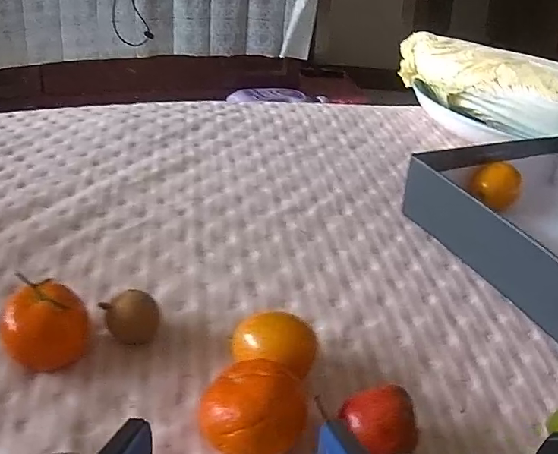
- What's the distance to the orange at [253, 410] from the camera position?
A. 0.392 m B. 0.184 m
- B
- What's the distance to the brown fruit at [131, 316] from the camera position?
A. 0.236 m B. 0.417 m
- A
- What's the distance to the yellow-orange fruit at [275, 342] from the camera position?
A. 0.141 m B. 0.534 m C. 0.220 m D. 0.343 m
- C
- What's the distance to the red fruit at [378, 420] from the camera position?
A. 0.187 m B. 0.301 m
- A
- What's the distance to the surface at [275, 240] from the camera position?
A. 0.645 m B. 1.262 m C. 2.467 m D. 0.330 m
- D
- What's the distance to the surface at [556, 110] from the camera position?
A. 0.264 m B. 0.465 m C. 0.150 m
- B
